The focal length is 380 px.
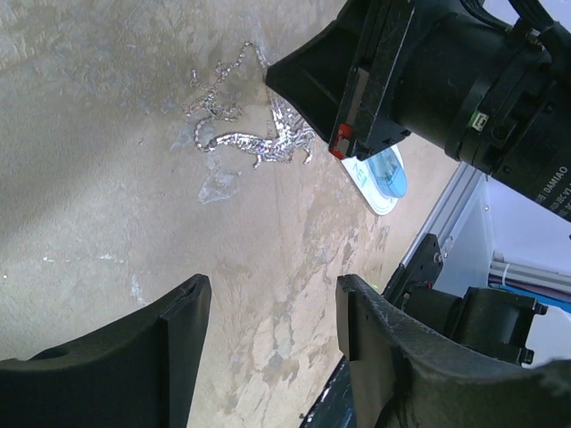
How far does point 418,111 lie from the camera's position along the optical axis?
0.17 metres

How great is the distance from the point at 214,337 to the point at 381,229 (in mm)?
222

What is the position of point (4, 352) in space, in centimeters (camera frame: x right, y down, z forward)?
(-13.1, 6.5, 18.1)

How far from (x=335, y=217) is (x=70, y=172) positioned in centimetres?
22.2

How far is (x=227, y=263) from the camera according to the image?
0.883ft

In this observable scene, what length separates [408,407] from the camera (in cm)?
6.7

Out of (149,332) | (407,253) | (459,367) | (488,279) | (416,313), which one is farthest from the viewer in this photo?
(488,279)

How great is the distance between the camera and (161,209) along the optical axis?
0.23m

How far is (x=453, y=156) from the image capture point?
0.17 meters

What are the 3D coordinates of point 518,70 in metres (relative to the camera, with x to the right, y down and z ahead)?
(0.091, -0.056, 0.145)

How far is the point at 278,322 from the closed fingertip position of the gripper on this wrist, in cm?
18.0

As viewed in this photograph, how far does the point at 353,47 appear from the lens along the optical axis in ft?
0.65

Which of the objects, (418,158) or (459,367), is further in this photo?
(418,158)

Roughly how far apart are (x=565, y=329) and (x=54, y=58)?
0.42m

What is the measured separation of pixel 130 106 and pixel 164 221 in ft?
0.22

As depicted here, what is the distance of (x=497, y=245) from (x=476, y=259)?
9.9 cm

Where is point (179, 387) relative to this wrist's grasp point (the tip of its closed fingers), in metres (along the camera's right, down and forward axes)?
(-0.027, 0.022, -0.041)

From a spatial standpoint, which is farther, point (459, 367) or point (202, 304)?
point (202, 304)

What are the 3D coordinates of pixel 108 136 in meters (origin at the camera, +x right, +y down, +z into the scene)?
(-0.091, -0.039, 0.199)

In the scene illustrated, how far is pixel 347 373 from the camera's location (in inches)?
15.92

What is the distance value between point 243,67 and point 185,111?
53 mm

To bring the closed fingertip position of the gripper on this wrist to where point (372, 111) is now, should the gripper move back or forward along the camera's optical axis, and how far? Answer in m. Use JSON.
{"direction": "forward", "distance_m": 0.030}

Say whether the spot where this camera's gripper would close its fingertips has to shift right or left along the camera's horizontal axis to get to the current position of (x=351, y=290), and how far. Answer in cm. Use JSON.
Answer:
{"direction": "right", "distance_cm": 2.4}

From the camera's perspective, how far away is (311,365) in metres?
0.36

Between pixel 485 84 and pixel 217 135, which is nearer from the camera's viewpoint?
pixel 485 84

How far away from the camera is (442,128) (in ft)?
0.55

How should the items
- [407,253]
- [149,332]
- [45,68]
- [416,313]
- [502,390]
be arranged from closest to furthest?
[502,390] → [149,332] → [45,68] → [416,313] → [407,253]
